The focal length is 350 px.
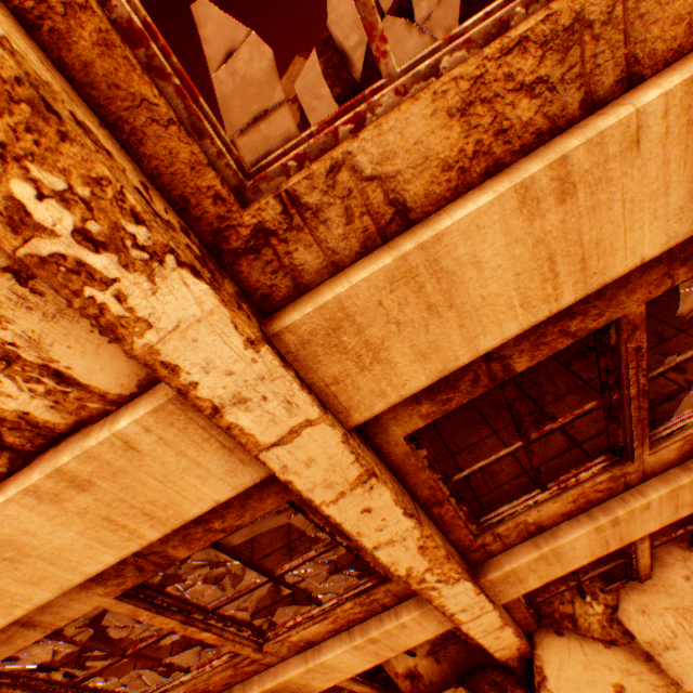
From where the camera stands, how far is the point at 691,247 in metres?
1.72

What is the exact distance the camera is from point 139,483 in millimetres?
1612

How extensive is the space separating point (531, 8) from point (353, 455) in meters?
1.84

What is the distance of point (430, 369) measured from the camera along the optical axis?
162 cm

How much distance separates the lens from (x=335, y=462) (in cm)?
171

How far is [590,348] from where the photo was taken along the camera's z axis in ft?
13.4

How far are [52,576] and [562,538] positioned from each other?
354 centimetres

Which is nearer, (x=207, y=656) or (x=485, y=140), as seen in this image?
(x=485, y=140)

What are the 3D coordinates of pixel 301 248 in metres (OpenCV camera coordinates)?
(-0.17, -0.38, 1.34)

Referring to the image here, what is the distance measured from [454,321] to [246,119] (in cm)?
1503

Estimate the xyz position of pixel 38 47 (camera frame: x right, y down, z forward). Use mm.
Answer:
(-817, -794, 918)

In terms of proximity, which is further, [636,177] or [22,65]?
[636,177]

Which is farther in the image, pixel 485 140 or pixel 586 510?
pixel 586 510

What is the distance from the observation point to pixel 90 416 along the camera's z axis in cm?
153

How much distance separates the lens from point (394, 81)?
1190mm

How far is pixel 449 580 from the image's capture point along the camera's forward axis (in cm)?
266

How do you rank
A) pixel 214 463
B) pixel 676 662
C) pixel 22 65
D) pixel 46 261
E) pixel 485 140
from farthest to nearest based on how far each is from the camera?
pixel 676 662 → pixel 214 463 → pixel 485 140 → pixel 46 261 → pixel 22 65

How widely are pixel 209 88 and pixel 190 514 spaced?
24.9 feet

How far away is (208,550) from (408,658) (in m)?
2.88

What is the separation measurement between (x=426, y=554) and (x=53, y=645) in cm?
607

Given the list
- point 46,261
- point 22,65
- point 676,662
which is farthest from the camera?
point 676,662

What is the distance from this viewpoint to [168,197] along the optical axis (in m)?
1.16

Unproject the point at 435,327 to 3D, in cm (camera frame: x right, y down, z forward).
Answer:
(39, -8, 150)
